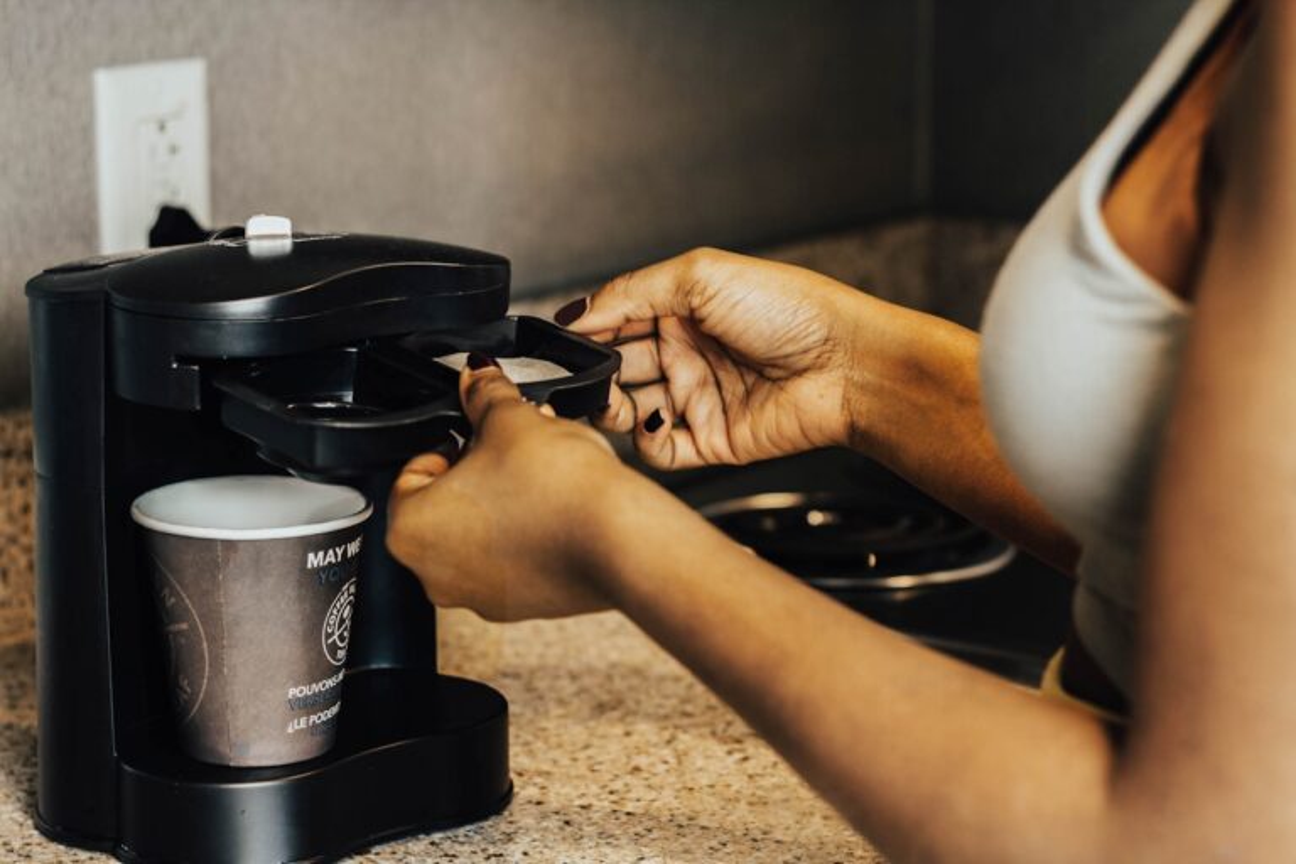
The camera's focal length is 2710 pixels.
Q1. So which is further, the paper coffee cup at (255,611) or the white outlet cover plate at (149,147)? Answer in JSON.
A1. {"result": "white outlet cover plate"}

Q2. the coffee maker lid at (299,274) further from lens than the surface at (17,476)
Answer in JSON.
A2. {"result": false}

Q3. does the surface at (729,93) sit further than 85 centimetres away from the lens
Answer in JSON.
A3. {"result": true}

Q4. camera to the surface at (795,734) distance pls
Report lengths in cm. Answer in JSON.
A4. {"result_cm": 92.1}

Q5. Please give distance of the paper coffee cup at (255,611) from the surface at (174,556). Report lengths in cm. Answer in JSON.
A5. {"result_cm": 3.9}

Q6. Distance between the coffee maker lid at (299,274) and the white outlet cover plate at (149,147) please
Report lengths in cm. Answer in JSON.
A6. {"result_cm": 35.0}

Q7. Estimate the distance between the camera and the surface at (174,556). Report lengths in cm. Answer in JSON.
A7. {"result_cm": 106.9}

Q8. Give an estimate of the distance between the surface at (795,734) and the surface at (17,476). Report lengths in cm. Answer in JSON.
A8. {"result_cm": 54.4}

